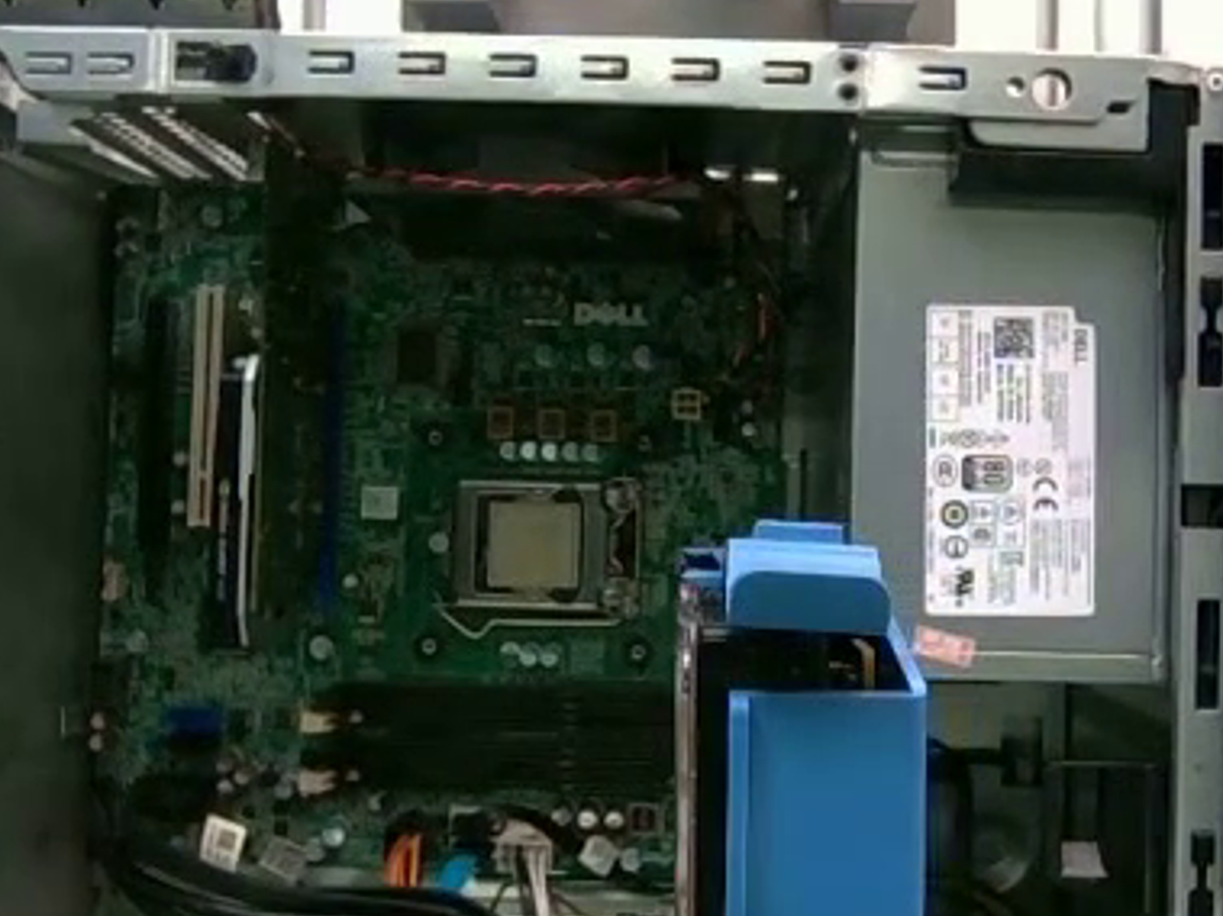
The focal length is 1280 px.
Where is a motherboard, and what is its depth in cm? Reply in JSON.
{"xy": [430, 433], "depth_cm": 45.7}
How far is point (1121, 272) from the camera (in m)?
0.32
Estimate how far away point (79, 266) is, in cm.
44.0
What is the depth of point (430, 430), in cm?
45.7
